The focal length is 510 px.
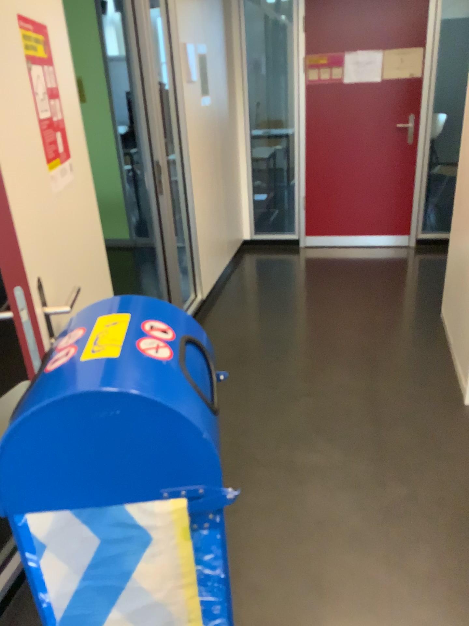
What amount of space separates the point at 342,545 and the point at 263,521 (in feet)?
0.96

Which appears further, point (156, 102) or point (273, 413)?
point (156, 102)

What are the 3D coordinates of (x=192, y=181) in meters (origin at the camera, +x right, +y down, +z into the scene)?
(-0.28, -0.85, 3.48)

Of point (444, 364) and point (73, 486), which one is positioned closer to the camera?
point (73, 486)

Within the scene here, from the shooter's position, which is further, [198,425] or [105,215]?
[105,215]

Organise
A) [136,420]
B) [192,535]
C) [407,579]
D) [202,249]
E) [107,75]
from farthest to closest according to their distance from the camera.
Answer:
[107,75] > [202,249] > [407,579] > [192,535] > [136,420]

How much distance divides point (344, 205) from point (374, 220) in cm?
30

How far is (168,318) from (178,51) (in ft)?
8.44

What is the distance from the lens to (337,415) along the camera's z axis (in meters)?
2.44

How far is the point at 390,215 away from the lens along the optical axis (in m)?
4.60

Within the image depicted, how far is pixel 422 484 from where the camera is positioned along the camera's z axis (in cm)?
200

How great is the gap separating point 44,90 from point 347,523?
1702 millimetres

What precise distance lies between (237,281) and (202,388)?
318cm

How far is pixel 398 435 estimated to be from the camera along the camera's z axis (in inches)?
89.5

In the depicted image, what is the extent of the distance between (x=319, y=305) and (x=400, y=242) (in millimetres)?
1507

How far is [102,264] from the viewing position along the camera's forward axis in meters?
1.93

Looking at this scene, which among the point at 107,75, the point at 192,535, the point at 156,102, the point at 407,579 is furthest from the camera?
the point at 107,75

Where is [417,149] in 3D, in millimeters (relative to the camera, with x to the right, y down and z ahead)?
(1541, -1311, 4266)

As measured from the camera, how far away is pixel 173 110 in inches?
123

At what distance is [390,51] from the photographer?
4.07 metres

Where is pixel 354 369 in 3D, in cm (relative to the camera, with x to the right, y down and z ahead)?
(66, 35, 281)

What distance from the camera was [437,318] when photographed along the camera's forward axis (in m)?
3.28

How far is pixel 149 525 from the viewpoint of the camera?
2.95 ft
